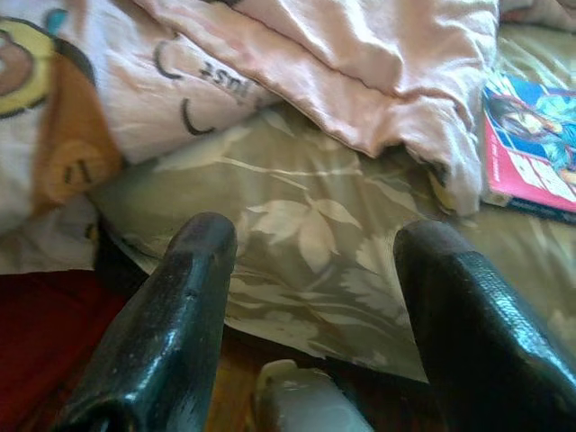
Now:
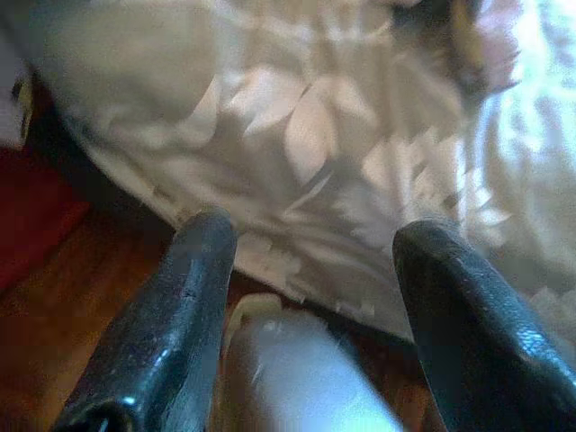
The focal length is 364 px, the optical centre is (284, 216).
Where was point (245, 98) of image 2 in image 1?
[266, 221]
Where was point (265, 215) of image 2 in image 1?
[286, 296]
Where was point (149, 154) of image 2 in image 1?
hidden
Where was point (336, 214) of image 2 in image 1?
[342, 289]
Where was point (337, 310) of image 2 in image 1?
[354, 362]
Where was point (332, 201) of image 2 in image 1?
[338, 281]
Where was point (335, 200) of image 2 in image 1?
[340, 280]
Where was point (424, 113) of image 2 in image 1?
[393, 215]
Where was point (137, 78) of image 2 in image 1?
[186, 216]
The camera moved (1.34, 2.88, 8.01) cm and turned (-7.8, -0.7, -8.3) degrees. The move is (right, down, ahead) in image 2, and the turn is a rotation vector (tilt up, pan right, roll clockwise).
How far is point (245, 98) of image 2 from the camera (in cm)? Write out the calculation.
In image 1: (266, 221)
Lens distortion: small
Without the rotation = (266, 221) rotated by (7.8, 0.7, 8.3) degrees = (273, 169)
Disparity in y = 169 - 98 = 71 px
Pixels from centre = 169 - 216 = -47 px
Depth = (focal length · move down - pixels from centre · move ahead) / disparity = (364 · 2.88 - (-47) · 8.01) / 71 = (1048.32 - (-376.47)) / 71 = 1424.79 / 71 = 20.1 cm
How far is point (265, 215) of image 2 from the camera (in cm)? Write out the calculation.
In image 1: (286, 296)
Lens distortion: small
Without the rotation = (286, 296) rotated by (7.8, 0.7, 8.3) degrees = (283, 245)
Disparity in y = 245 - 215 = 30 px
Pixels from centre = 245 - 216 = 29 px
Depth = (focal length · move down - pixels from centre · move ahead) / disparity = (364 · 2.88 - 29 · 8.01) / 30 = (1048.32 - 232.29) / 30 = 816.03 / 30 = 27.2 cm
